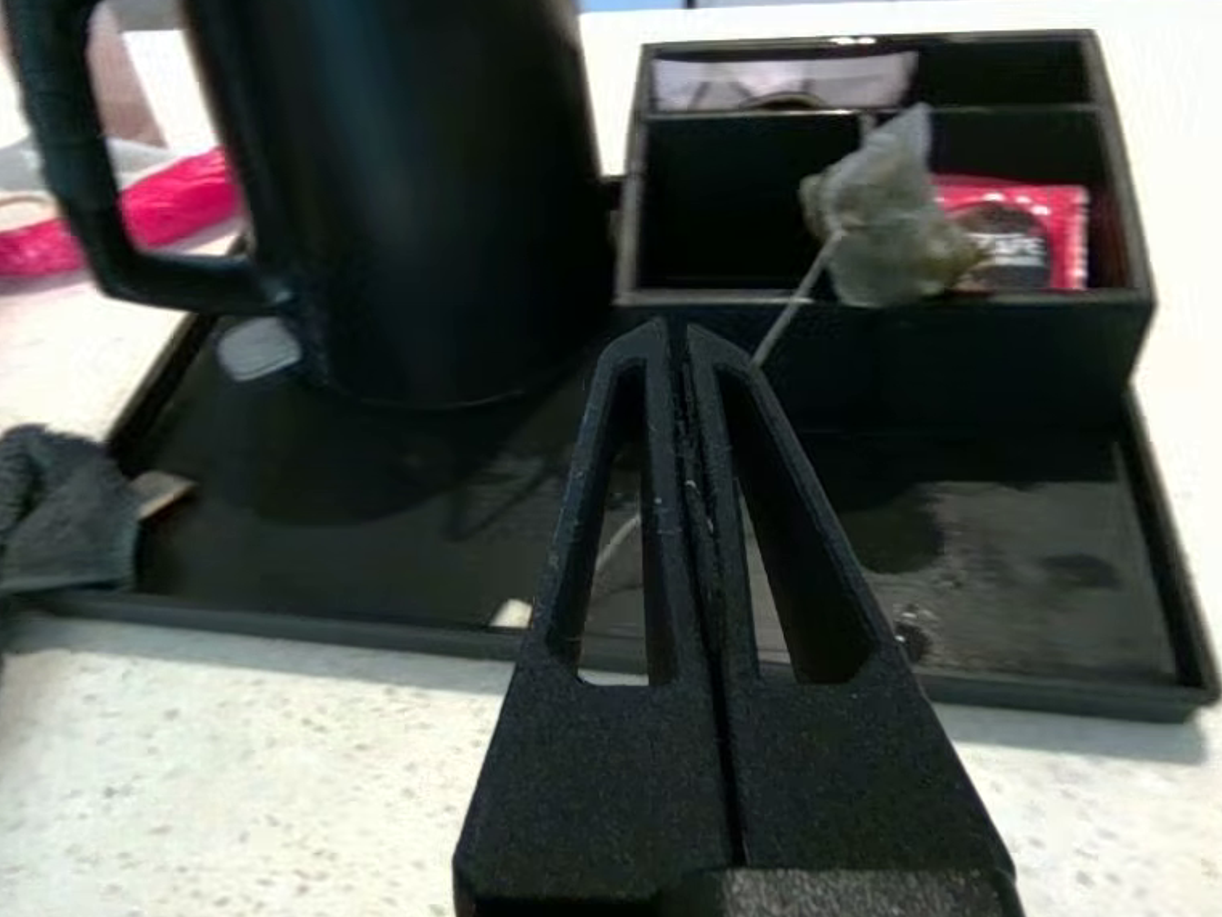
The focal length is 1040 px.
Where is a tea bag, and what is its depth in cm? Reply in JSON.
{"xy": [901, 252], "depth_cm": 30.1}
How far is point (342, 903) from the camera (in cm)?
27.2
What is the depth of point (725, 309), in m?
0.33
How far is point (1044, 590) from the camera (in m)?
0.31
